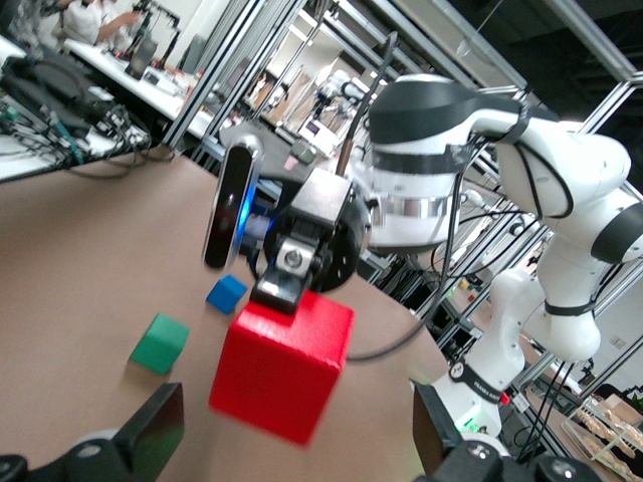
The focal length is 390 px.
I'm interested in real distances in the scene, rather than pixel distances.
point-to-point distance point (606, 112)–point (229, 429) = 1.540 metres
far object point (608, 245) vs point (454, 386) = point (454, 386)
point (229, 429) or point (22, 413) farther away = point (229, 429)
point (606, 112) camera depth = 1.333 metres
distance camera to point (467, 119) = 0.418 metres
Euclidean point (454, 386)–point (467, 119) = 0.719 metres
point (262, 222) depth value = 0.344 metres
